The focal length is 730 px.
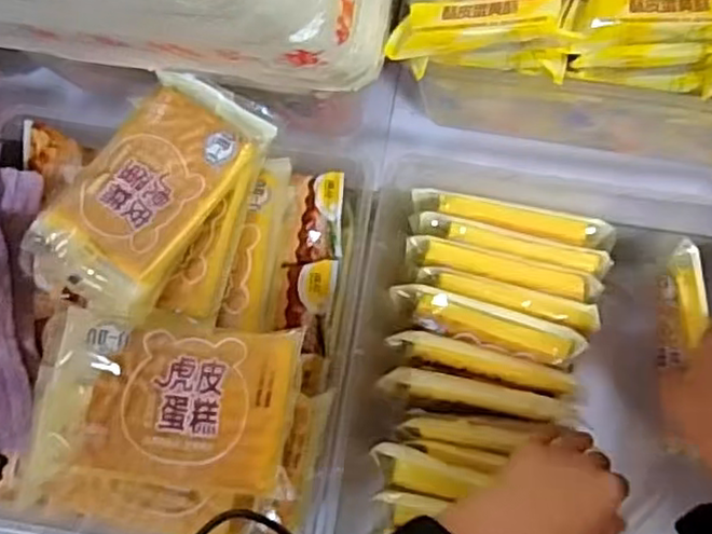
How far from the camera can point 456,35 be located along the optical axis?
0.382 metres

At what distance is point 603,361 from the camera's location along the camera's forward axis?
2.232ft

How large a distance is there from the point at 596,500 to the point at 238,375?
225 mm

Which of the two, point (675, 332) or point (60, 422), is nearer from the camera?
point (60, 422)

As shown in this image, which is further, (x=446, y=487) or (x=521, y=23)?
(x=446, y=487)

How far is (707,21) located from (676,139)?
7.57 inches

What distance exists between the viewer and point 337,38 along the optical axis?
0.974 ft

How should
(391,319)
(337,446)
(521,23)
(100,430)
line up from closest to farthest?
1. (521,23)
2. (100,430)
3. (337,446)
4. (391,319)

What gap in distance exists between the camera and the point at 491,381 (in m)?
0.564

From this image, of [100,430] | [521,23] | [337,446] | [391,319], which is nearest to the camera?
[521,23]

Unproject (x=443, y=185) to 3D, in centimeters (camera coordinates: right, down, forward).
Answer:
(7.0, -6.6, 57.8)

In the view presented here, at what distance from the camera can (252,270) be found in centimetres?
51.3

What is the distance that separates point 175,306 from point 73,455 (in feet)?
0.346

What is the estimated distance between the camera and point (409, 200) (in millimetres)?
568

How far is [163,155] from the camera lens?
48.7cm

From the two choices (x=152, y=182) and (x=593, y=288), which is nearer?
(x=152, y=182)

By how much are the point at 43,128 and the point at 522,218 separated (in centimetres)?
38.1

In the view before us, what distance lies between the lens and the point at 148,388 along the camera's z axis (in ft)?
1.508

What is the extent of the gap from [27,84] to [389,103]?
0.318 meters

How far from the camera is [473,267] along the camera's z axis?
0.570 metres

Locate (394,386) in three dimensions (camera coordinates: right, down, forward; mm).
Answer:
(29, 87, 555)

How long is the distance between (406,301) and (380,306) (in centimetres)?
3.1

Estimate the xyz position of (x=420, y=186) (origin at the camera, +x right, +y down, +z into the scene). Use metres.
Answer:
(0.050, -0.063, 0.563)
